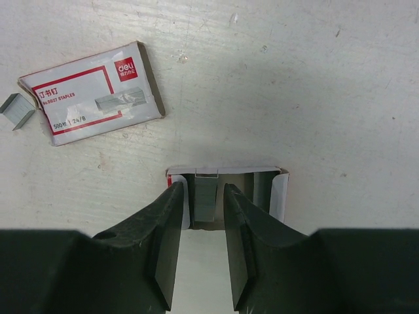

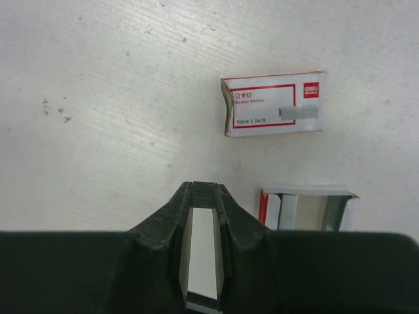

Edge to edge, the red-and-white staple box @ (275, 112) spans 3.8 cm.
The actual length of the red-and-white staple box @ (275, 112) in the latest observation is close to 6.4 cm.
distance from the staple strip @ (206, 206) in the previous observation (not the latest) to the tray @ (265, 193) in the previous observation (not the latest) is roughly 3.5 cm
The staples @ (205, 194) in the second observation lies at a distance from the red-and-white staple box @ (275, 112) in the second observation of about 7.3 cm.
